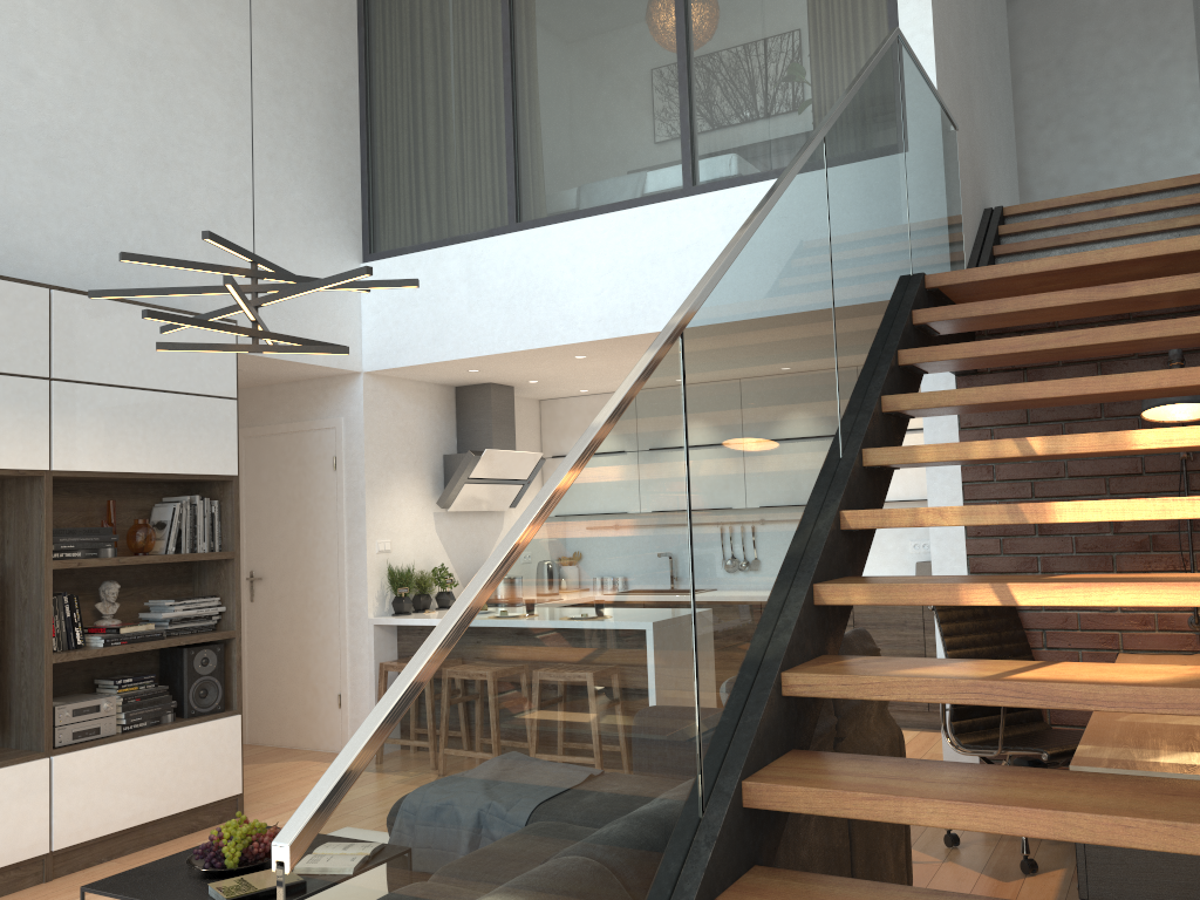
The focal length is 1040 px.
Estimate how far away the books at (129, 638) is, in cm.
478.2
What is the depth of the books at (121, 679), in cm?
486.1
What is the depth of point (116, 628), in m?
4.791
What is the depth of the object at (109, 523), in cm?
485.8
